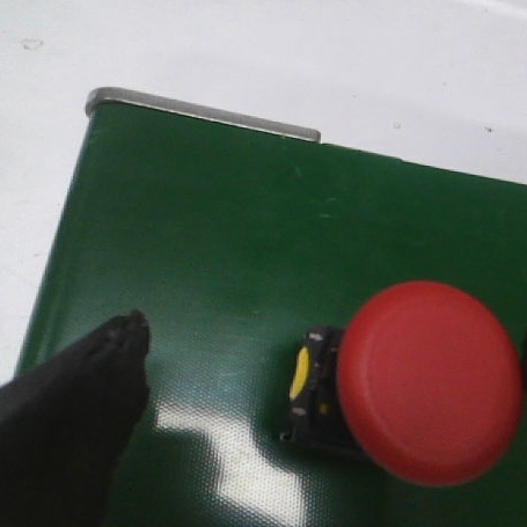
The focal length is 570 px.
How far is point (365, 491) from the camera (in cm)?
17.0
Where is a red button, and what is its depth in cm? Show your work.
Position in the image: (431, 387)
Edges: (429, 282), (429, 484)
Apparent span = 484 − 282 = 202 px
Physical span ≈ 3.8 cm
Depth = focal length × physical span / apparent span = 570 × 3.8 / 202 = 10.7 cm
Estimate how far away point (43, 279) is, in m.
0.173
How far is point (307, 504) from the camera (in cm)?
16.5
